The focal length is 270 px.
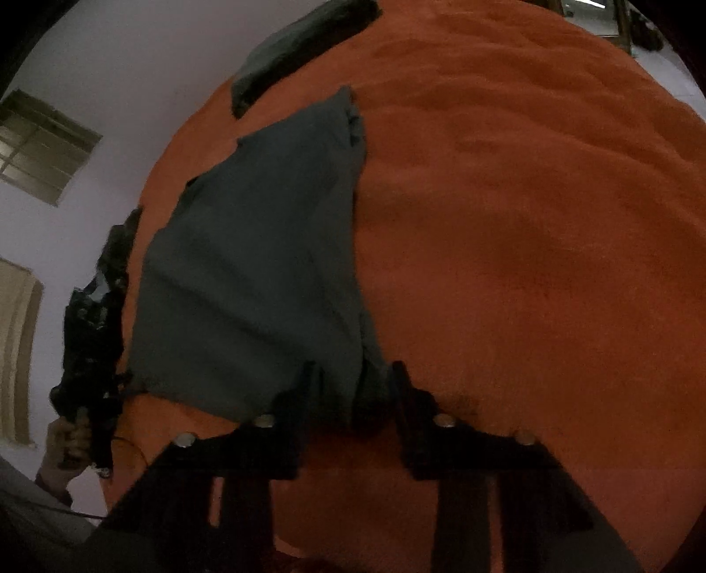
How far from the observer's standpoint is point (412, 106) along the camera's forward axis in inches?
6.84

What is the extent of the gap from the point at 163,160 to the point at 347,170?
1.108 metres

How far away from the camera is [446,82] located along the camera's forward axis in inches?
6.41

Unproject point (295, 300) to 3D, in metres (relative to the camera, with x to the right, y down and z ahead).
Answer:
(-0.037, 0.002, 0.178)

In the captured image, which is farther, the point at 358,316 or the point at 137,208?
the point at 137,208

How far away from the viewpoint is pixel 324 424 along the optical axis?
149mm

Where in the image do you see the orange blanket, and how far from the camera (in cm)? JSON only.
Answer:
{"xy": [530, 265], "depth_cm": 11.3}

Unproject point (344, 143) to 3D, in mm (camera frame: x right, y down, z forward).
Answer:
(-6, -126, 197)

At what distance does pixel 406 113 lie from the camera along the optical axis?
0.576 feet

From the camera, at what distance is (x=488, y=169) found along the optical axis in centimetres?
13.3

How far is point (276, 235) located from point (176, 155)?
2.647 feet

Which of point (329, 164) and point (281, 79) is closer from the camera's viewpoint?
point (329, 164)

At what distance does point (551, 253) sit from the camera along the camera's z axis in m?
0.107

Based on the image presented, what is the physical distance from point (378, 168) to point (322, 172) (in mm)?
47

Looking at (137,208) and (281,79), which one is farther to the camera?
(137,208)

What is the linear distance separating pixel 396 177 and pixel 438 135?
0.148 ft

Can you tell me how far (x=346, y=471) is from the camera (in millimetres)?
131

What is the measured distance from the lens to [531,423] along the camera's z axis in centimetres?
9.4
